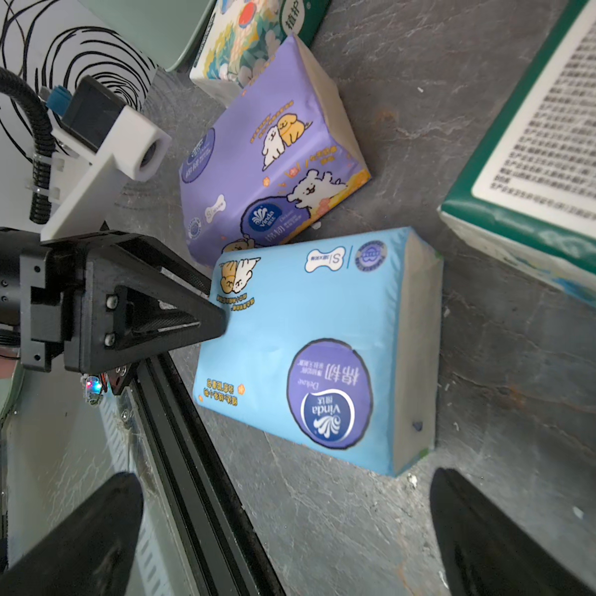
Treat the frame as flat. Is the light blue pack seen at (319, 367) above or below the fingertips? Above.
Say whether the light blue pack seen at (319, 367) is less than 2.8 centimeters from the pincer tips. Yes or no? No.
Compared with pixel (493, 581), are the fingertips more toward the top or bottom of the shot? Top.
